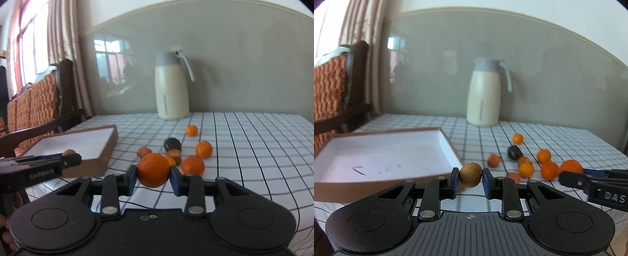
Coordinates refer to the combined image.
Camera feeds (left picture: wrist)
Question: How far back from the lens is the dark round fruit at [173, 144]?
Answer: About 344 millimetres

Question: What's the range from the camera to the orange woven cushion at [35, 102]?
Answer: About 814 millimetres

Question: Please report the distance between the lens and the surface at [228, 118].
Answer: About 523 millimetres

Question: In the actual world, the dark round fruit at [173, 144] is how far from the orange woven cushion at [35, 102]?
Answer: About 1072 millimetres

